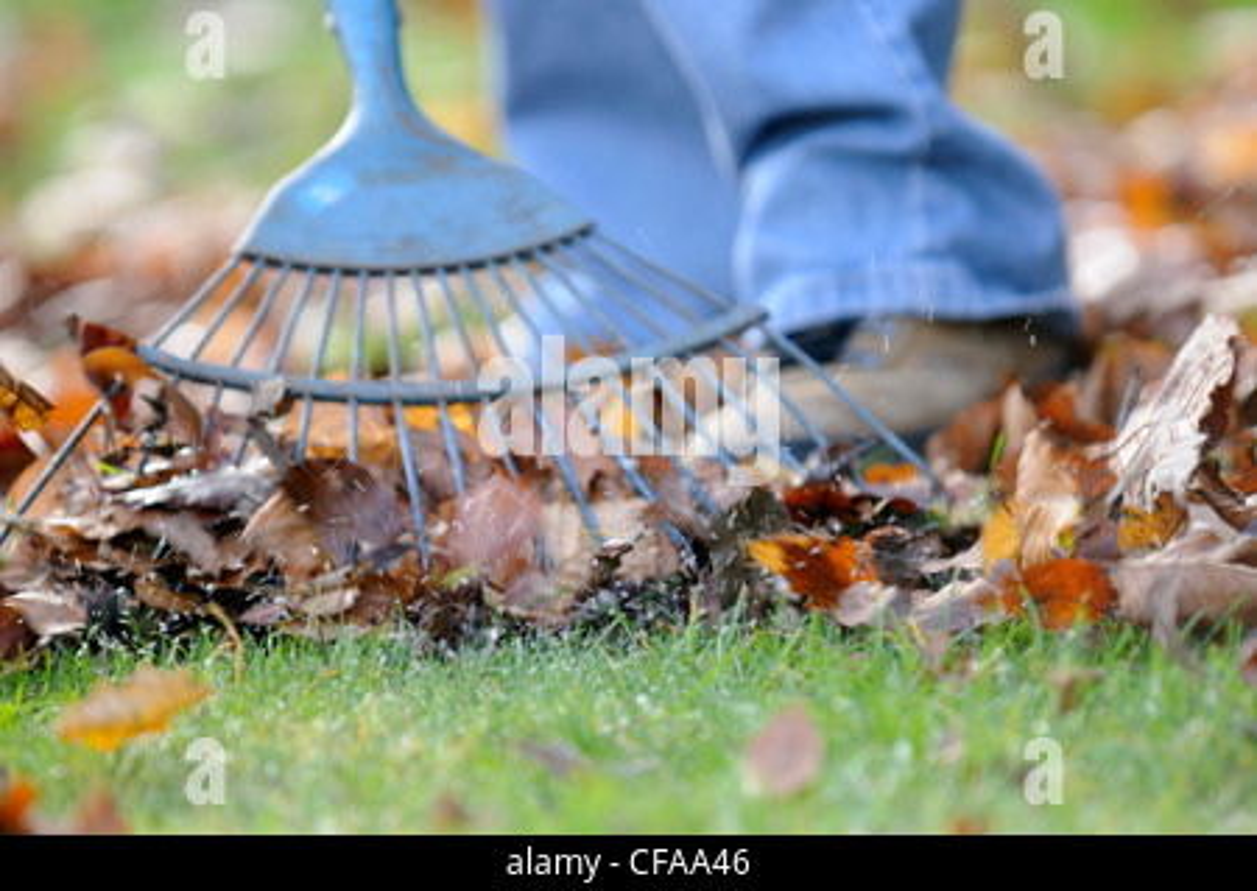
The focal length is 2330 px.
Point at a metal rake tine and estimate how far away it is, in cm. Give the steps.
Position in the image: (797, 358)
Edge pixels: (599, 236), (937, 481)
Span in pixels = √((937 − 599)² + (481 − 236)²) = 417 px
Real span ≈ 23.5 cm
Depth = focal length × real span ÷ span in pixels = 2330 × 23.5 ÷ 417 = 131.3 cm
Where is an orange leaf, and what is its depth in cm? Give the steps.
Position in the image: (129, 708)
Edge pixels: (60, 733), (210, 688)
Span in pixels = √((210 − 60)² + (733 − 688)²) = 157 px
Real span ≈ 7.0 cm
Depth = focal length × real span ÷ span in pixels = 2330 × 7.0 ÷ 157 = 103.9 cm
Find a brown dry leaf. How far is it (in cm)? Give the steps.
Position in the image: (1180, 417)
Edge pixels: (1129, 504), (1233, 322)
Span in pixels = √((1233 − 1129)² + (504 − 322)²) = 210 px
Real span ≈ 10.9 cm
Depth = focal length × real span ÷ span in pixels = 2330 × 10.9 ÷ 210 = 120.9 cm
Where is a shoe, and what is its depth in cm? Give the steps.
Position in the image: (912, 372)
Edge pixels: (708, 420), (1071, 336)
Span in pixels = √((1071 − 708)² + (420 − 336)²) = 373 px
Real span ≈ 24.0 cm
Depth = focal length × real span ÷ span in pixels = 2330 × 24.0 ÷ 373 = 149.9 cm
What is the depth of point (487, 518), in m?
1.228
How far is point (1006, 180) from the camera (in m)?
1.559
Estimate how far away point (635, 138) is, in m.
1.901
